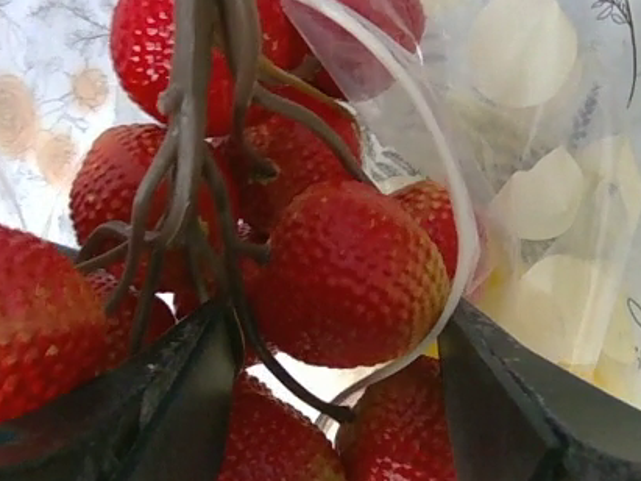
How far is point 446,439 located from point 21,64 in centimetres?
27.1

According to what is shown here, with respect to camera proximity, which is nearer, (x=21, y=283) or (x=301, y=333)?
(x=21, y=283)

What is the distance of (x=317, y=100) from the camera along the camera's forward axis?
5.75 inches

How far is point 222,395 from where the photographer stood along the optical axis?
12.8 cm

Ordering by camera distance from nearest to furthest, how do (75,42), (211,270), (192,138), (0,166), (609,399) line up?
(609,399) < (192,138) < (211,270) < (75,42) < (0,166)

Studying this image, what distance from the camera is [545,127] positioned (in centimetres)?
19.7

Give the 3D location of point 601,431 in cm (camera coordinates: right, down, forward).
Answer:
(3.1, 2.1, 7.3)

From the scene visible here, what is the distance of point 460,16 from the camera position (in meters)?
0.20

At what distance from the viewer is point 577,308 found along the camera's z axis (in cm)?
20.1

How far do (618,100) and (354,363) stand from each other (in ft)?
0.41

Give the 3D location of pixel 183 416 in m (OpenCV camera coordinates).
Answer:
(-0.020, 0.025, 0.099)

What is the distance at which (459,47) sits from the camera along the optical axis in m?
0.20

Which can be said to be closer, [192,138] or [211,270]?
[192,138]

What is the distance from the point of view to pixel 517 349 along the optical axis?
107 mm

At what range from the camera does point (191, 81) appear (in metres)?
0.10

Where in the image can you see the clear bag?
(545, 219)

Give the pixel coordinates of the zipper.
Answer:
[459,213]

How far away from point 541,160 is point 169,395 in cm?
14.2

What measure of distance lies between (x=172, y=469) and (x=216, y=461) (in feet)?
0.10
